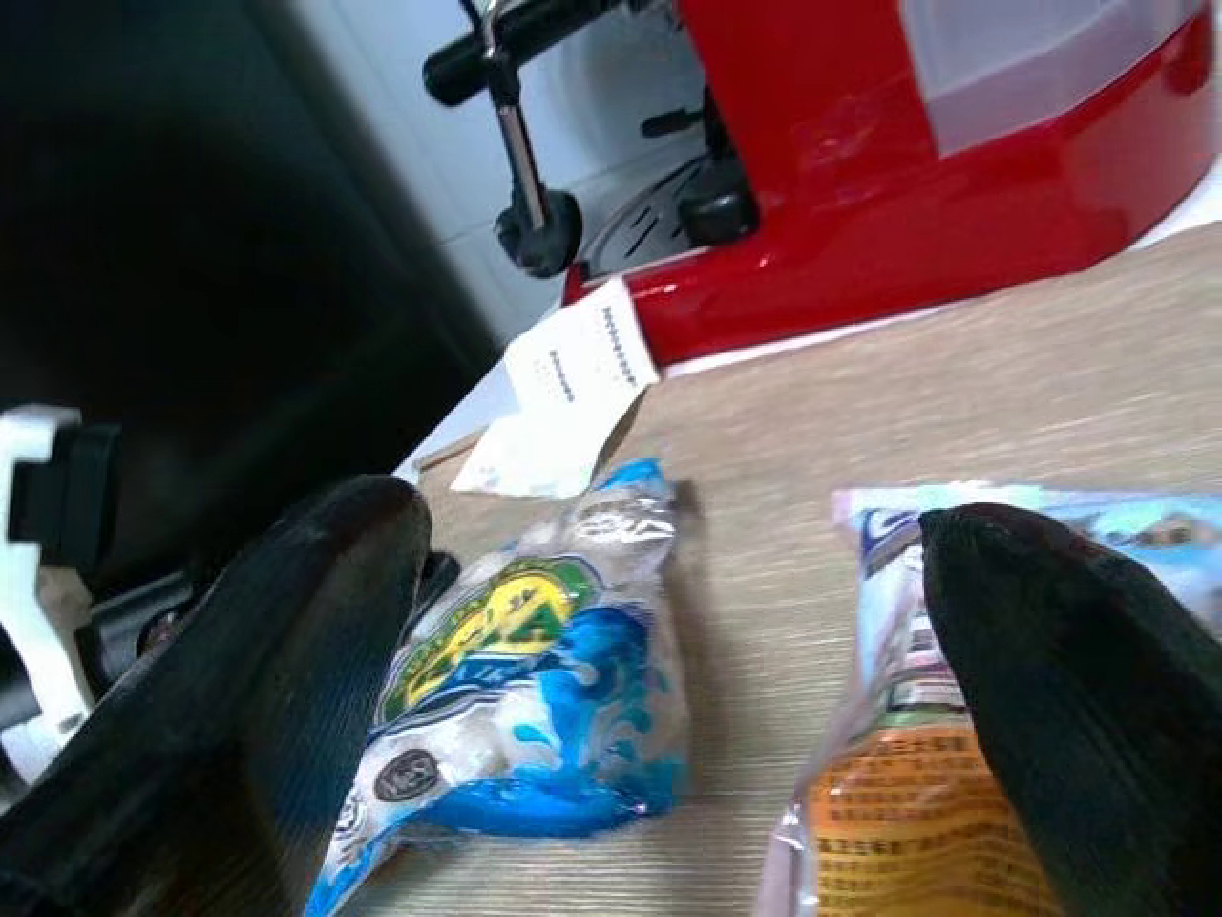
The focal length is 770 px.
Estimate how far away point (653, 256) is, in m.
0.359
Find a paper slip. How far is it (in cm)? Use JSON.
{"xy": [579, 367], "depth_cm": 35.4}
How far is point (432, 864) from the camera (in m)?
0.171
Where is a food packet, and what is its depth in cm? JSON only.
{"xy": [898, 826], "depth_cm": 11.3}
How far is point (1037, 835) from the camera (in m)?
0.077
